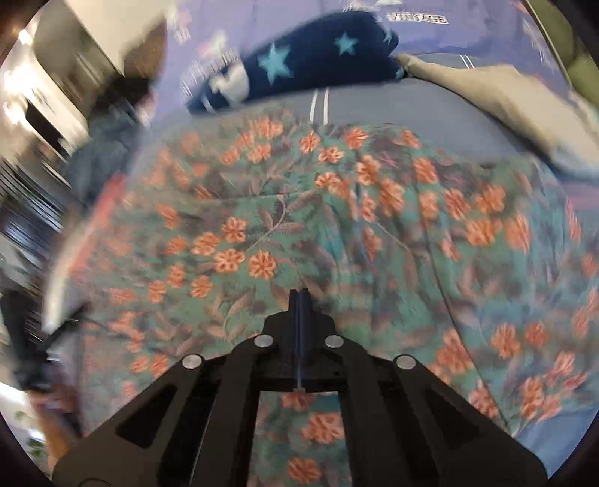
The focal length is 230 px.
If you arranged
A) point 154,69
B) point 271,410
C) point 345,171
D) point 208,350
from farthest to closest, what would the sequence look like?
point 154,69 > point 345,171 > point 208,350 > point 271,410

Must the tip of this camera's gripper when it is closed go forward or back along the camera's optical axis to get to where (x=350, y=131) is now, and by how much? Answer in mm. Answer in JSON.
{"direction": "forward", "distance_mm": 22}

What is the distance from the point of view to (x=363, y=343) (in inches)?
3.55

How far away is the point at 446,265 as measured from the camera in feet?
0.287

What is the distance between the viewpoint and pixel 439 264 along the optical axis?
3.54 inches

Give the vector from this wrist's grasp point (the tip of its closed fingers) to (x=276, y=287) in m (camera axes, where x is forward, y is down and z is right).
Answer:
(-0.011, -0.010, -0.014)

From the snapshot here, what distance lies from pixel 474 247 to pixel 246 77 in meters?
0.325

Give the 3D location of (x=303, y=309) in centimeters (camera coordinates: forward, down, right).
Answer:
(9.9, 3.3, 0.1)

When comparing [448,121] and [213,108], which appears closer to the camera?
[448,121]

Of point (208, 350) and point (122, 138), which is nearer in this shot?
point (208, 350)

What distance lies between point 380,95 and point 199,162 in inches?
7.48

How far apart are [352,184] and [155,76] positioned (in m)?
1.181

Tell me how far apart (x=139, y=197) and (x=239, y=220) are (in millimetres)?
193

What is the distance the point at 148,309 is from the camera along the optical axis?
0.144 metres

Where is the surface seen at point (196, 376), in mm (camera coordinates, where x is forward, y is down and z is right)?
(59, 45, -34)

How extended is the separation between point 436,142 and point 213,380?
182 mm

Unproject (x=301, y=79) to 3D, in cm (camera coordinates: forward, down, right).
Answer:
(23.3, -19.1, 0.2)

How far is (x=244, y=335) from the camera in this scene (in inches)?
4.33

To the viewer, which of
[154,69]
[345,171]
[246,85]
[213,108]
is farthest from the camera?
[154,69]

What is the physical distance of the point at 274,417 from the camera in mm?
84

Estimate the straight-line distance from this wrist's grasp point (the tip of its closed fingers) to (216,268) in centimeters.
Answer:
5.7

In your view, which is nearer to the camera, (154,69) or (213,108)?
(213,108)

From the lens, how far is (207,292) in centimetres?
13.1

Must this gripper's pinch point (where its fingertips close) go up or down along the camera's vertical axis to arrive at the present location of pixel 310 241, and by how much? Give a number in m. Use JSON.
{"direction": "up", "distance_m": 0.034}

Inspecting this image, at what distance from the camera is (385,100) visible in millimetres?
178

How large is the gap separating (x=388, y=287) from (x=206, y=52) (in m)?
0.948

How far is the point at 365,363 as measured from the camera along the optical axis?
0.067m
